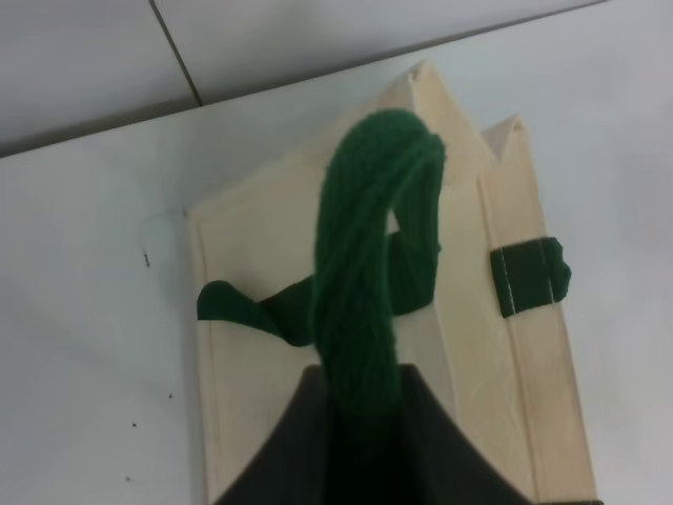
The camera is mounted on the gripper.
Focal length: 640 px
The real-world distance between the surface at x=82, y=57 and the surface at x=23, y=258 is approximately 16.8 centimetres.
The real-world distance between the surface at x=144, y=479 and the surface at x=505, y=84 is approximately 42.3 centimetres.
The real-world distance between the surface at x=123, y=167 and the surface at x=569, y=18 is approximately 39.8 centimetres.
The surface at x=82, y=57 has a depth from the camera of 52.2 centimetres.
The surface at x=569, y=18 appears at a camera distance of 55.2 centimetres.
